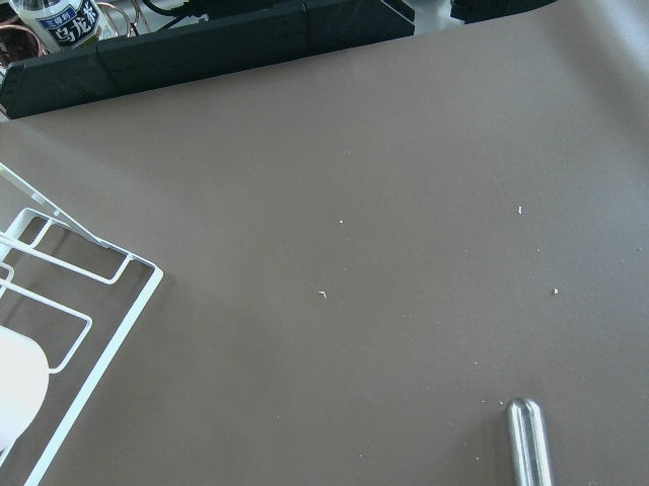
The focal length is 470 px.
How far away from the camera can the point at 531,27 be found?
0.459 metres

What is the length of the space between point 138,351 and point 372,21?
35.4 cm

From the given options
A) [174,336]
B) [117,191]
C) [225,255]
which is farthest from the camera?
[117,191]

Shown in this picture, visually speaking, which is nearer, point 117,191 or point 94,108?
point 117,191

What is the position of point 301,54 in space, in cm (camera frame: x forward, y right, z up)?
(45.2, -2.2, 18.4)

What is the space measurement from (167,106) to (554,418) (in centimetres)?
40.9

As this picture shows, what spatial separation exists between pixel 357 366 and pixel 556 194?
0.218 meters

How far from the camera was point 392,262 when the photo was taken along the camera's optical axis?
0.373 metres

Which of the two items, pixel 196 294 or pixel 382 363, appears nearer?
pixel 382 363

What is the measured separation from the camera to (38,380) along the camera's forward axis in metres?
0.262

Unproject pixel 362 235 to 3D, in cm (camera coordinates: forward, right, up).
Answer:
(38.3, 3.0, 0.8)

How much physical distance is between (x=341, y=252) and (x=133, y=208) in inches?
7.08

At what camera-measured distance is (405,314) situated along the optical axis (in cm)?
35.7

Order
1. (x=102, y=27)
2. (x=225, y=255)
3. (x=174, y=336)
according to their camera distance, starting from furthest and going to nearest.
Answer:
1. (x=102, y=27)
2. (x=225, y=255)
3. (x=174, y=336)

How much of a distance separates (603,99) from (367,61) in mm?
218

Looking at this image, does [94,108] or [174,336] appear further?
[94,108]

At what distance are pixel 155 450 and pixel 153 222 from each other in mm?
176

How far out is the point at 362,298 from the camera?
363mm

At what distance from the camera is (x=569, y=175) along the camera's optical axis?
397mm

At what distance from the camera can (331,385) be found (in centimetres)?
34.0

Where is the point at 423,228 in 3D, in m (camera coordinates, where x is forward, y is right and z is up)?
(0.383, 0.080, 0.014)

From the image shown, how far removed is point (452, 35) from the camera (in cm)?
45.8

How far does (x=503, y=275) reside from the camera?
36.6cm
